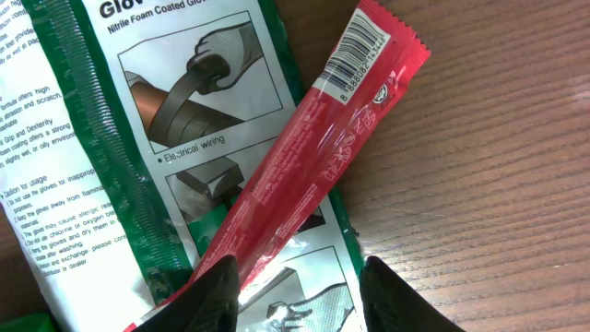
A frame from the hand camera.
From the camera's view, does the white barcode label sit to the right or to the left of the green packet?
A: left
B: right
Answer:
B
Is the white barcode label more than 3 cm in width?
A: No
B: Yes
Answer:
A
